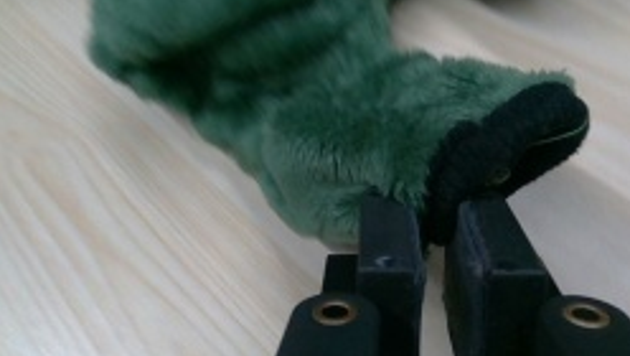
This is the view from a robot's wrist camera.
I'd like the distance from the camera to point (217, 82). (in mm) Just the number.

171

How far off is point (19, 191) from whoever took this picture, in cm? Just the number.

19.6

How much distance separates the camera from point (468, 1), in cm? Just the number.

21.3

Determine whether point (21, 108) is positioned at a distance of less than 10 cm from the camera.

no

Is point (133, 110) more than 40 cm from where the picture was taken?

no

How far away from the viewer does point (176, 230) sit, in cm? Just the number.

17.6

